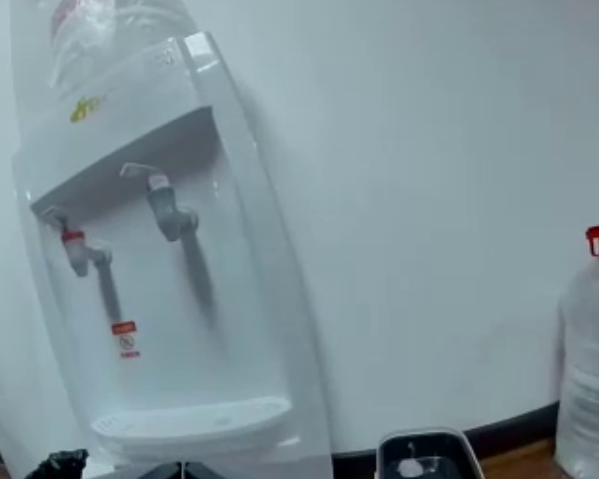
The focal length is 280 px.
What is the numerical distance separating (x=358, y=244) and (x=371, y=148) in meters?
0.204

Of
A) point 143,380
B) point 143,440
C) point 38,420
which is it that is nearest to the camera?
point 143,440

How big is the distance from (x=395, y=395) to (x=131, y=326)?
1.889 ft

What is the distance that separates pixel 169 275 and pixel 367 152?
1.698 feet

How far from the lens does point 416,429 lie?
52.5 centimetres

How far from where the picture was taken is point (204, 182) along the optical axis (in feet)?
0.892

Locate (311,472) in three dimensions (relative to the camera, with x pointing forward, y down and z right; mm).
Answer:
(250, 244, 33)

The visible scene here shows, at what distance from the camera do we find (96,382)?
0.236m

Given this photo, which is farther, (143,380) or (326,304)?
(326,304)

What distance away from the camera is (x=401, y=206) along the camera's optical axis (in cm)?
63.4

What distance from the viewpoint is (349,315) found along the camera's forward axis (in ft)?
1.984

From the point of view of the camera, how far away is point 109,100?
9.88 inches

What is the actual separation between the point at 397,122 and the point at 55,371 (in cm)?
92.2

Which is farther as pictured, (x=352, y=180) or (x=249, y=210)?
(x=352, y=180)

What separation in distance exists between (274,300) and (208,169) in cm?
14.0

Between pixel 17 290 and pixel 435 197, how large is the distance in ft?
3.092

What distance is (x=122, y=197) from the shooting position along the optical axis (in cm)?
26.9

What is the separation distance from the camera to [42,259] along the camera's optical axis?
0.777ft

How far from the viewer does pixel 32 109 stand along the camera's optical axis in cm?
46.7

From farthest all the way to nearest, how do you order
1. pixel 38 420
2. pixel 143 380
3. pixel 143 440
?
pixel 38 420
pixel 143 380
pixel 143 440

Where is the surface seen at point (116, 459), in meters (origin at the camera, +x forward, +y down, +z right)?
(0.205, 0.244, -0.191)

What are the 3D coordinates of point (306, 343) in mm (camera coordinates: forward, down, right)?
(233, 85, 9)

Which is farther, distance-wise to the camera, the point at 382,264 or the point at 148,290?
the point at 382,264
